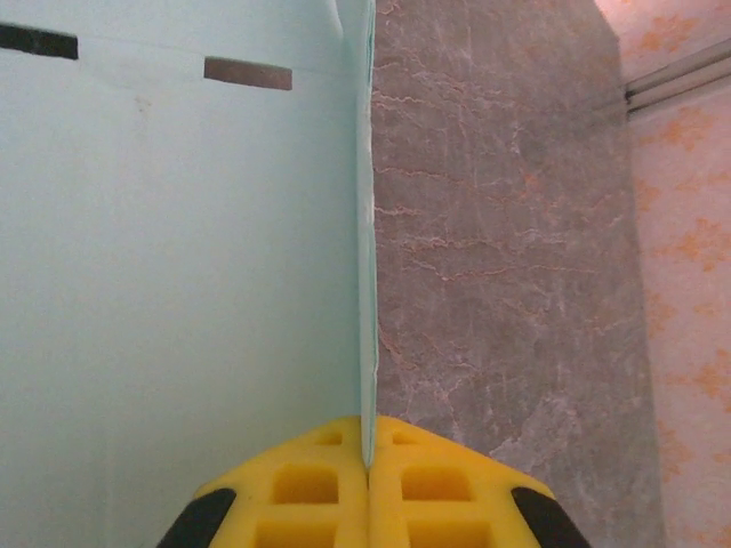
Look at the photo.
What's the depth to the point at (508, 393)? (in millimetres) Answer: It's 224 mm away.
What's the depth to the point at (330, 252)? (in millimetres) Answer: It's 147 mm away.
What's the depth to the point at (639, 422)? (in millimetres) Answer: It's 342 mm away.
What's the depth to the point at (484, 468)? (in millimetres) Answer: It's 69 mm away.
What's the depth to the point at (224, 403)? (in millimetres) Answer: It's 117 mm away.
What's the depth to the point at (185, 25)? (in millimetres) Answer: It's 129 mm away.
